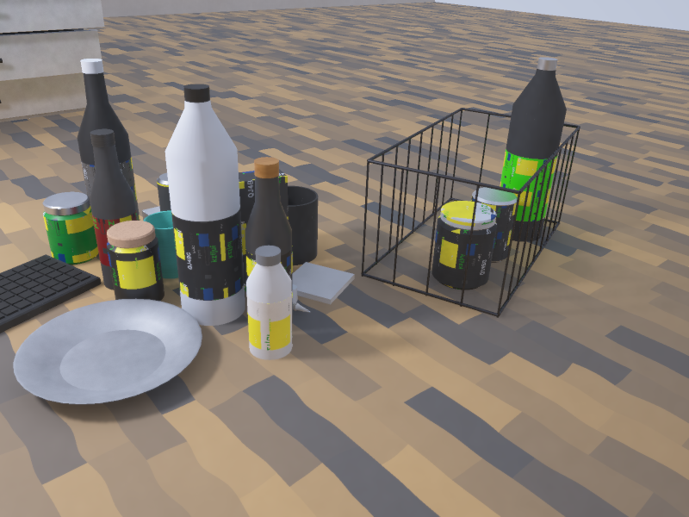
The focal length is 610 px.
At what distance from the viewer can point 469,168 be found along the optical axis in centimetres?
145.1

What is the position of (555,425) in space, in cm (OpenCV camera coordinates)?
(23.5, 18.5, 67.4)

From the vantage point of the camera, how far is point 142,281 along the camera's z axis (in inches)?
32.71

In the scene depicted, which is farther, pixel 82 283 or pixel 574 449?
pixel 82 283

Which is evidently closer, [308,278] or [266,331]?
[266,331]

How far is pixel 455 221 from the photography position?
88.8 centimetres

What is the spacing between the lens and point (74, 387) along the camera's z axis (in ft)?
2.289

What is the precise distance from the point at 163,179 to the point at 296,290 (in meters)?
0.277

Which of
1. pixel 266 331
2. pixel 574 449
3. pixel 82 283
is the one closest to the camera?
pixel 574 449

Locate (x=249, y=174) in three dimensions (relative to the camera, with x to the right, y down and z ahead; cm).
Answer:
(-13.6, -12.0, 86.6)

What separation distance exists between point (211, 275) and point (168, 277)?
17.3 centimetres

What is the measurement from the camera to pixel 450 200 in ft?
4.109

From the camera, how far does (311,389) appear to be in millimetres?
714

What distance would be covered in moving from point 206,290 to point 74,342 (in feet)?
0.578

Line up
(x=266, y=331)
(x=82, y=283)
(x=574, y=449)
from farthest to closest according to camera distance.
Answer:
(x=82, y=283) > (x=266, y=331) > (x=574, y=449)

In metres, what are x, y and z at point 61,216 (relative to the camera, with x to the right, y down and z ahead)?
(-0.432, -0.064, 0.925)

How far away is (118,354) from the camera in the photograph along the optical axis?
0.756m

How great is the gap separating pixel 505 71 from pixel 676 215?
5.171 ft

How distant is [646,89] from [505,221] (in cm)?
177.6

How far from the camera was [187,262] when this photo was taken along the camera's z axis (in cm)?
78.7

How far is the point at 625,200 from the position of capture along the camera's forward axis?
1.296 metres

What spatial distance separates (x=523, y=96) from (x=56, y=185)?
94.2 centimetres
